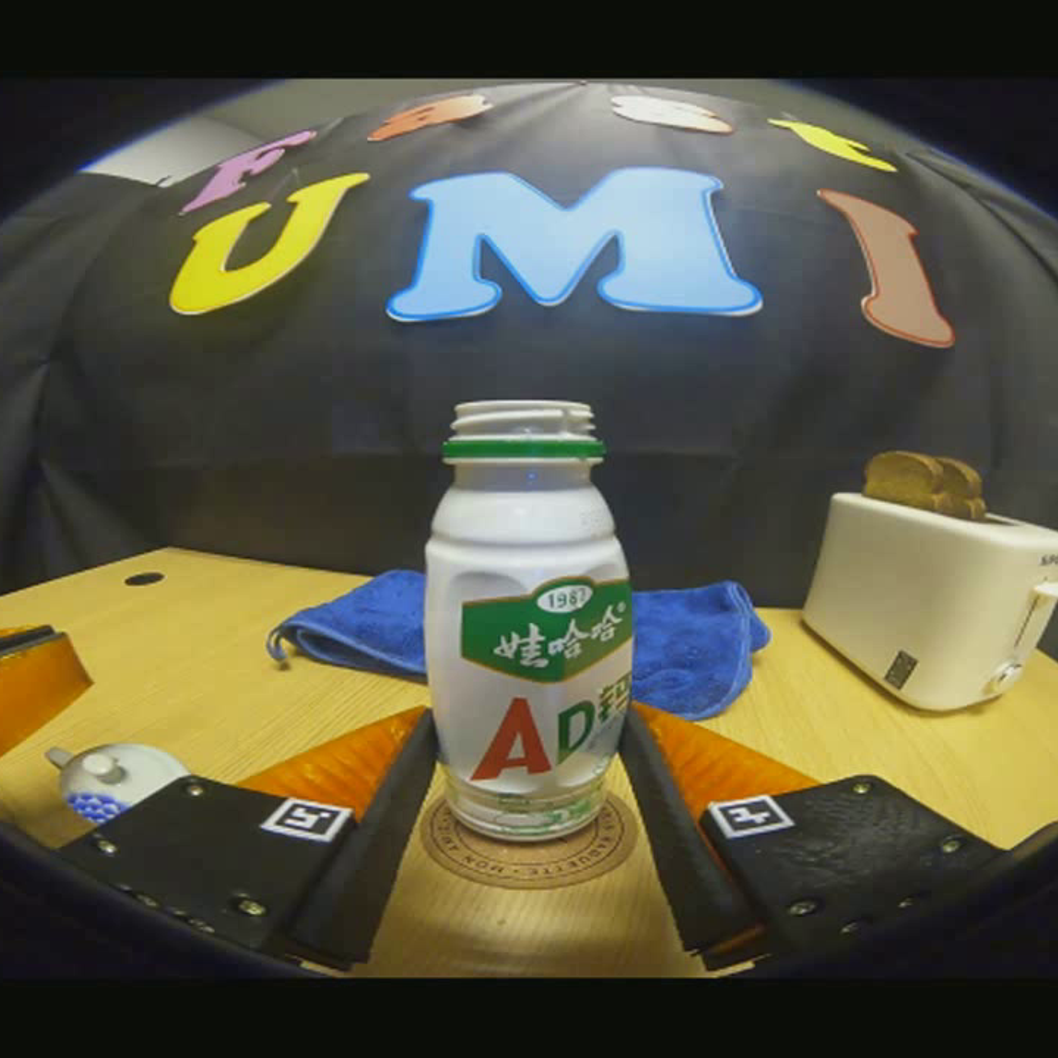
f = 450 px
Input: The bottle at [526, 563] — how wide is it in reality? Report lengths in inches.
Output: 2.1
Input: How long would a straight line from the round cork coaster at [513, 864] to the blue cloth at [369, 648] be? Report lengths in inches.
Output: 8.1
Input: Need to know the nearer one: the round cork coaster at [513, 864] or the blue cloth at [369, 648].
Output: round cork coaster
